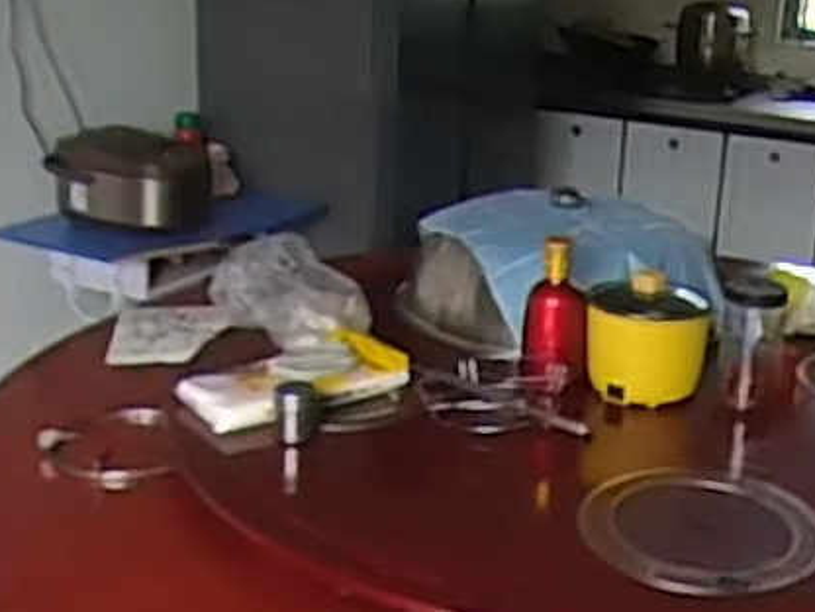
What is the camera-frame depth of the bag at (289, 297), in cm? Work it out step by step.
Opposite edges: (207, 291), (364, 292)
True span parallel to the image plane ≈ 21.8 cm
Span in pixels = √((364 − 207)² + (292 − 291)²) = 157 px
Focal length ≈ 1220 px
Depth = focal length × true span / span in pixels = 1220 × 21.8 / 157 = 169.4 cm
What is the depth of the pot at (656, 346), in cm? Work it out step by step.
Opposite edges: (648, 268), (648, 408)
True span parallel to the image plane ≈ 18.8 cm
Span in pixels = 408 − 268 = 140 px
Depth = focal length × true span / span in pixels = 1220 × 18.8 / 140 = 163.8 cm
